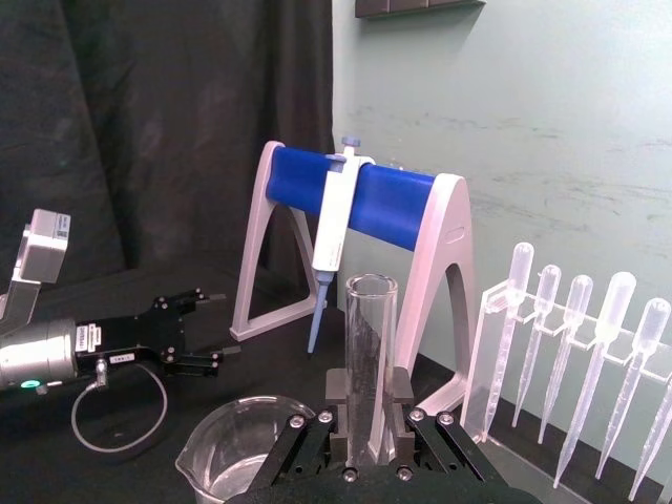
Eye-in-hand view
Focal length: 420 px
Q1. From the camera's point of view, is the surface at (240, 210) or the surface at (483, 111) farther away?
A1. surface at (240, 210)

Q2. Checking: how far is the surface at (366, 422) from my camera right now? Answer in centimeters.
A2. 14.1

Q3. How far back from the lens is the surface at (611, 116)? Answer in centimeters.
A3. 57.7

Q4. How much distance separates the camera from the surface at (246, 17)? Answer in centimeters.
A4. 77.2

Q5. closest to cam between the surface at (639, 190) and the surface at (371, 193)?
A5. surface at (371, 193)

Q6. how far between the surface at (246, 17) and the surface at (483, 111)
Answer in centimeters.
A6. 47.2

